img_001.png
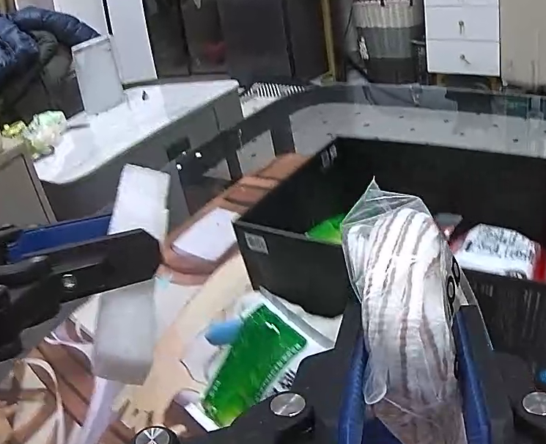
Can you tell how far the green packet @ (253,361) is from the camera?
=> Roughly 0.206 metres.
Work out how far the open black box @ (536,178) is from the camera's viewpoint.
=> Roughly 0.232 metres.
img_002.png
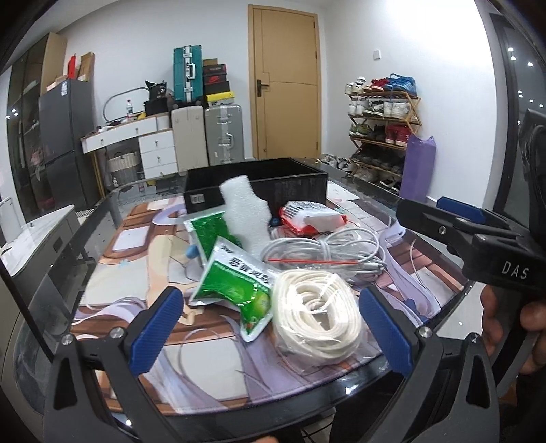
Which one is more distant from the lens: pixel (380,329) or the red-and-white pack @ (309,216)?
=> The red-and-white pack @ (309,216).
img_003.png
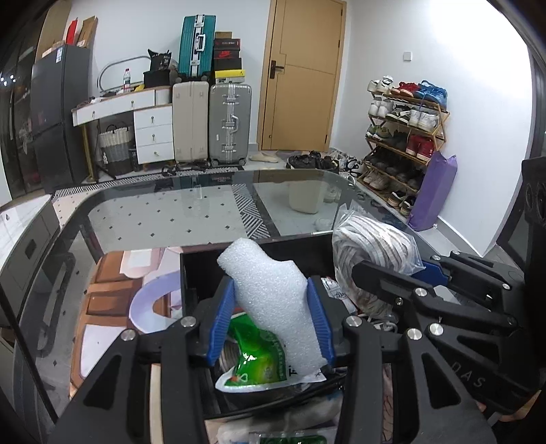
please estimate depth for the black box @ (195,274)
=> Roughly 0.157 metres.
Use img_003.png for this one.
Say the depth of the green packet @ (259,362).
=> Roughly 0.102 metres.
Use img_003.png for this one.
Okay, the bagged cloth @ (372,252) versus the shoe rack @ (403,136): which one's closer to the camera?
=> The bagged cloth.
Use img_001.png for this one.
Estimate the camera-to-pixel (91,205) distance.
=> Roughly 0.891 metres.
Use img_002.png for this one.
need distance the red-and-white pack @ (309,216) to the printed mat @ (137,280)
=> Roughly 0.194 metres.
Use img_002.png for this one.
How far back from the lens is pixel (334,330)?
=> Roughly 0.113 metres.
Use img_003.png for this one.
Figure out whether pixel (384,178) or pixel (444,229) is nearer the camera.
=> Pixel (444,229).
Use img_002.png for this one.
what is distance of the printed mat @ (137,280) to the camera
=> Roughly 0.187 metres.
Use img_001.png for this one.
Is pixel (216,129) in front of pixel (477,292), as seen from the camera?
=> Nope.
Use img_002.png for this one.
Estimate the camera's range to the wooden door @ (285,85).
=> Roughly 2.108 metres.
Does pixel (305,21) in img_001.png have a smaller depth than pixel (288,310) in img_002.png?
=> Nope.
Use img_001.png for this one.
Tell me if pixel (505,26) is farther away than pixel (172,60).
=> Nope.
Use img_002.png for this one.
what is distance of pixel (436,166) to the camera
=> Roughly 1.181 metres.
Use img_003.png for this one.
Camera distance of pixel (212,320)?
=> Roughly 0.075 metres.
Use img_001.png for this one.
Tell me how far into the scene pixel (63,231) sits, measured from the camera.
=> Roughly 0.192 metres.
